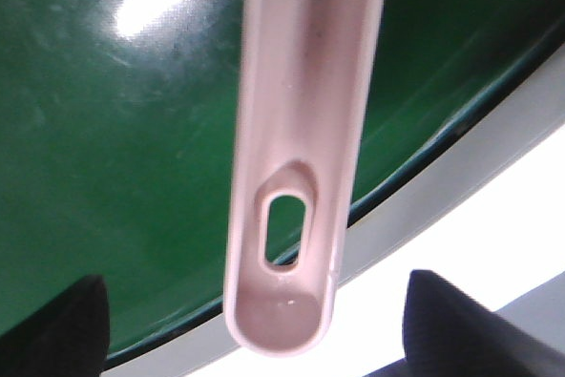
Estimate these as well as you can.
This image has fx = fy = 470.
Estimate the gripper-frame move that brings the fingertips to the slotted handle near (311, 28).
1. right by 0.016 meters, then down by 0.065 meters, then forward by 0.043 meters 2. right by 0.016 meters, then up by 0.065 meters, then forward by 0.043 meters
2.

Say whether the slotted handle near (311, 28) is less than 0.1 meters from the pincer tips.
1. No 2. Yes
2.

